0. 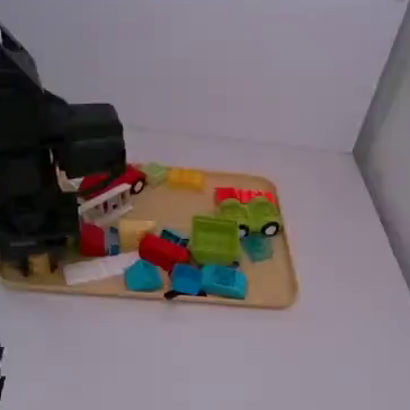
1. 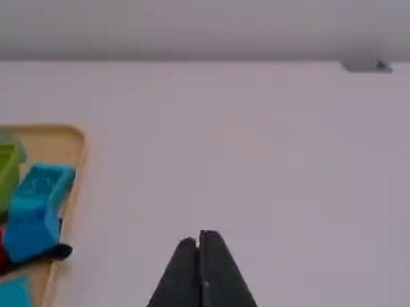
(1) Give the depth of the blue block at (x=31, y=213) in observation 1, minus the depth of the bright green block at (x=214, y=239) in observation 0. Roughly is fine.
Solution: -30 centimetres
